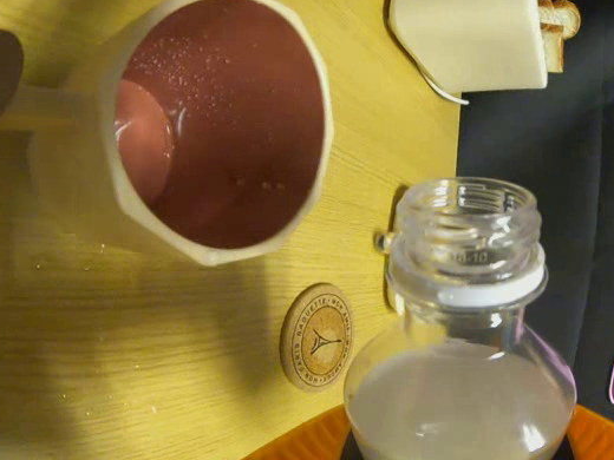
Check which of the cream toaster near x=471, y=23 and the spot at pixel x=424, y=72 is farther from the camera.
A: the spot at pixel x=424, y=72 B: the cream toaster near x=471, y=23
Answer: A: the spot at pixel x=424, y=72
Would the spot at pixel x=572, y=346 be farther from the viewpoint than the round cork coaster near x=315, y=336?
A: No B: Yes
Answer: B: Yes
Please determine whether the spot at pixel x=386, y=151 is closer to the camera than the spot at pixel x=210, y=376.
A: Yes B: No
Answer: B: No
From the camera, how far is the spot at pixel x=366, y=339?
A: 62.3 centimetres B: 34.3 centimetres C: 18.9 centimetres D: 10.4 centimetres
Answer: B: 34.3 centimetres
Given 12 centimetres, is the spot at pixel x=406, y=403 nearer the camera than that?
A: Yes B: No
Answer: A: Yes
